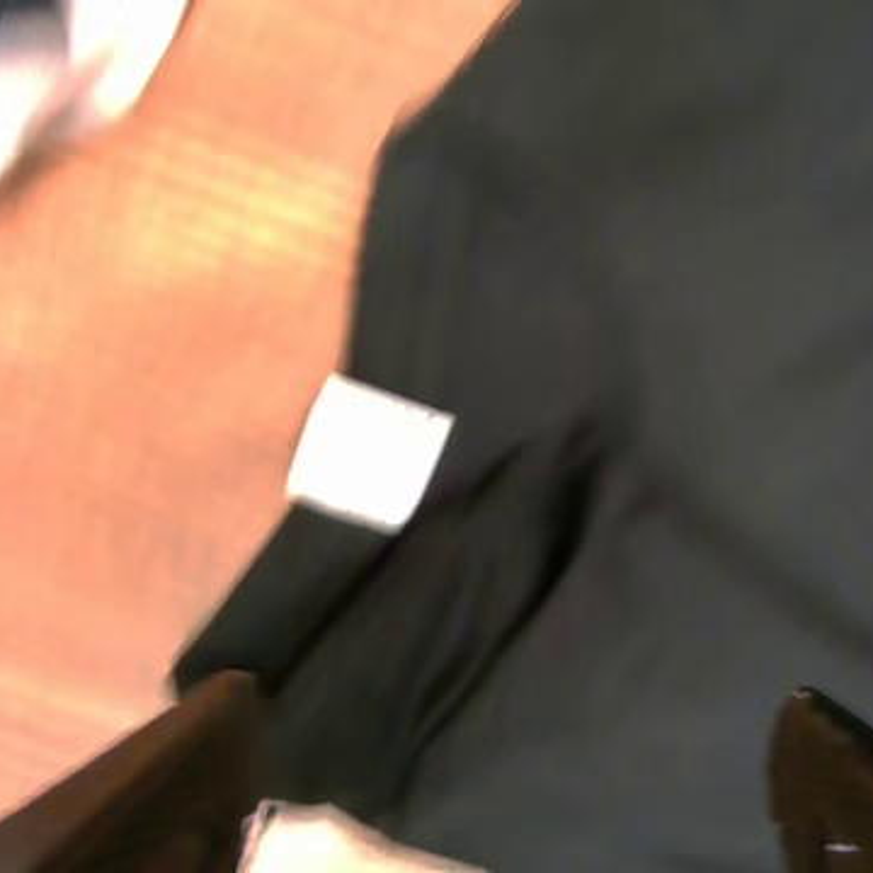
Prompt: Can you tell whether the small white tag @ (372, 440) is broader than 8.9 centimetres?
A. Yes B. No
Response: B

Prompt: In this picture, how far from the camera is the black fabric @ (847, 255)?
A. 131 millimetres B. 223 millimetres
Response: B

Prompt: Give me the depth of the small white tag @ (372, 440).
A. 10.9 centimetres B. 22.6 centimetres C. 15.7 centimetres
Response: B

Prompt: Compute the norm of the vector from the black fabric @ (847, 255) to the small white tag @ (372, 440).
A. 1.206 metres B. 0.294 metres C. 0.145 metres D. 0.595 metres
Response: C

